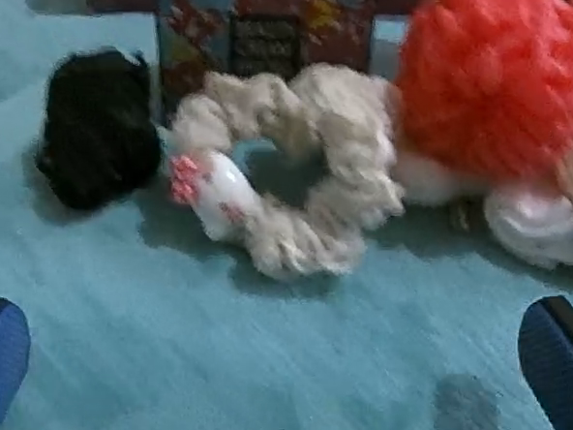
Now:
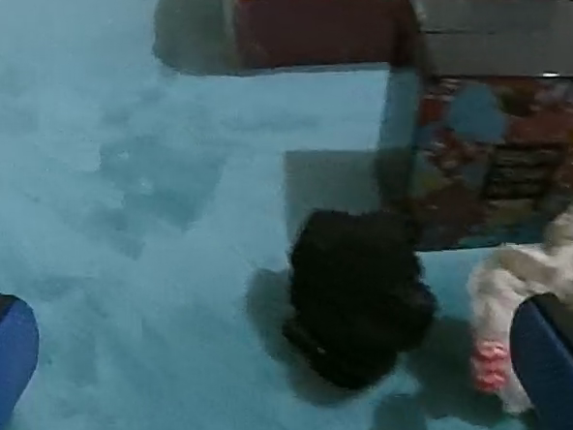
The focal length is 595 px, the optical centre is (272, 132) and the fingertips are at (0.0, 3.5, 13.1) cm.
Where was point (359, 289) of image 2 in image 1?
[76, 103]
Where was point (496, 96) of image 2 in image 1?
out of view
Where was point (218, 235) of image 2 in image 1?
[20, 110]
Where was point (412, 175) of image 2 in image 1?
[163, 47]
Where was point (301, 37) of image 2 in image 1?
out of view
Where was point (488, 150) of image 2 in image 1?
[224, 19]
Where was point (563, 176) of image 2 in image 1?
[309, 53]
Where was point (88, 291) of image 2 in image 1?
out of view
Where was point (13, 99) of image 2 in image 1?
out of view
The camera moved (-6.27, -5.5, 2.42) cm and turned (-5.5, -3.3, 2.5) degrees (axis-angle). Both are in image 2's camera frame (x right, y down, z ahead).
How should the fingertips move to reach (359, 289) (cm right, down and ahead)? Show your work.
Same point in image 1: (76, 103)
Lens distortion: small
With the camera's turn undone = (76, 103) rotated by (5.5, 3.3, -2.5) degrees = (110, 54)
Parallax in x = 110 - 359 = -249 px
Pixels from centre = 110 - 272 = -162 px
Depth = (focal length · move right - pixels from centre · move ahead) / parallax = (595 · (-6.27) - (-162) · 2.42) / (-249) = (-3730.65 - (-392.04)) / (-249) = -3338.61 / (-249) = 13.4 cm
Right of the camera ≈ 2.0 cm
Down from the camera ≈ 3.7 cm
Offset = (right, down, depth) - fingertips = (2.0, 3.7, 13.4) - (0.0, 3.5, 13.1) = (2.0, 0.2, 0.3) cm
Between the fingers? maybe
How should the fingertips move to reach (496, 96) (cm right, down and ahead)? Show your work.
Same point in image 1: out of view, so can't triangulate
Depth ≈ 13.7 cm
Right of the camera ≈ 5.4 cm
Down from the camera ≈ -0.9 cm
Offset = (right, down, depth) - fingertips = (5.4, -0.9, 13.7) - (0.0, 3.5, 13.1) = (5.4, -4.4, 0.6) cm
Between the fingers? no
